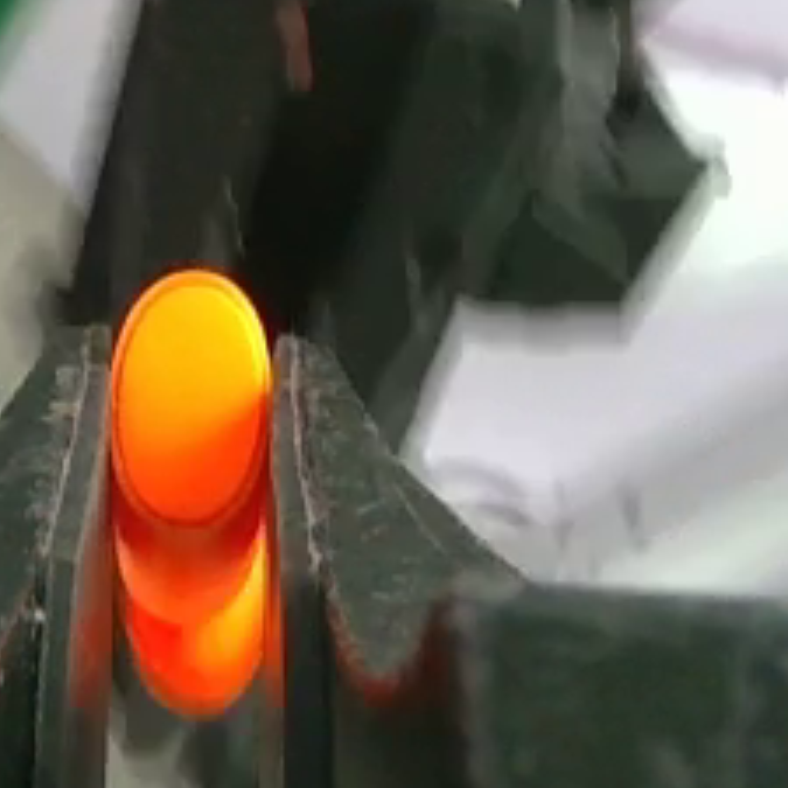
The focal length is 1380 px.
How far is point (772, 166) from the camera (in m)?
0.358
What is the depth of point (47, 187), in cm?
81.6
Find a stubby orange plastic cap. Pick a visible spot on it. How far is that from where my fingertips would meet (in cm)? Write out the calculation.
Where the fingertips would meet: at (177, 365), depth ≈ 14.9 cm
Stubby orange plastic cap: at (190, 376), depth ≈ 12.7 cm
Forward = object depth - fingertip depth = 12.7 - 14.9 = -2.2 cm
Right of the fingertips ≈ 0.2 cm
Down from the fingertips ≈ -0.1 cm
Total distance = √(forward² + right² + down²) = √((-2.2)² + 0.2² + (-0.1)²) = 2.2 cm
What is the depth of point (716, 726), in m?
0.033
